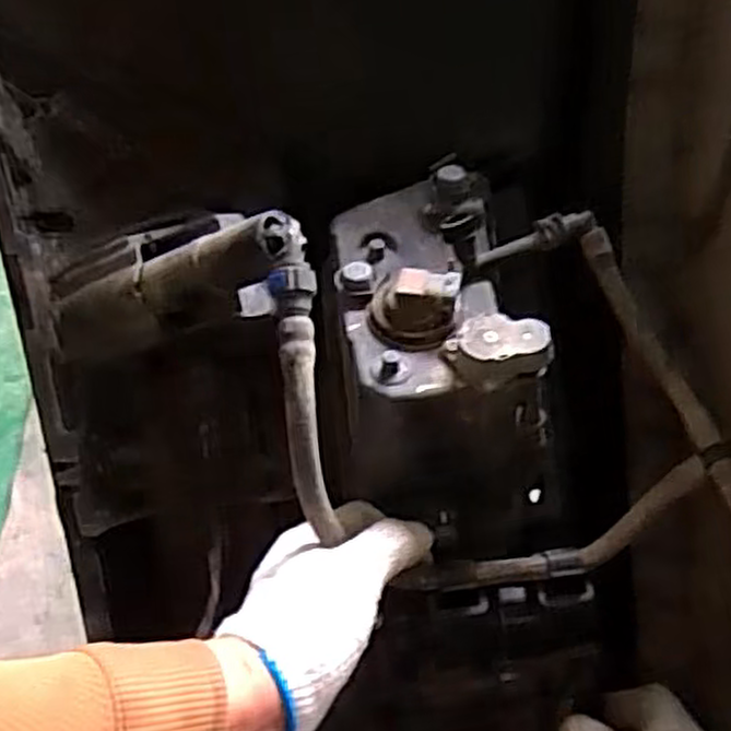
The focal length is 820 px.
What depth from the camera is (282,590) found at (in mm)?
431

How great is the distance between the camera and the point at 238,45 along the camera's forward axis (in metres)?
0.634

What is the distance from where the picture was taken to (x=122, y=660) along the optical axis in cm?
37.5

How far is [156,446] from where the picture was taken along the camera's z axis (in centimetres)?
56.0

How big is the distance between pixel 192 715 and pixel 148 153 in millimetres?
474

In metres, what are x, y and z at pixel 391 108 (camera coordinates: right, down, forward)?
(0.025, -0.203, 0.663)

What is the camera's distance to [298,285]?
413mm

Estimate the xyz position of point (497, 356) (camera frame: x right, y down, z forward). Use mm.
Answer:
(70, -4, 419)

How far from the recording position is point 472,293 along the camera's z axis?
1.602 feet

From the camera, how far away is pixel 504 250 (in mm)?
486

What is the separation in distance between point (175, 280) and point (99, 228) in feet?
0.384

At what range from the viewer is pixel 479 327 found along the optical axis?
432 mm

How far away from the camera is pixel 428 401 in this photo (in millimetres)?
435

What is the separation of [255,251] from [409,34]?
0.861 feet

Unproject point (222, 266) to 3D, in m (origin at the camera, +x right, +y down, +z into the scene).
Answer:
(-0.072, -0.050, 0.439)

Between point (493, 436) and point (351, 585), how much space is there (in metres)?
0.116

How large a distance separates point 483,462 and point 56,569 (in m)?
0.461
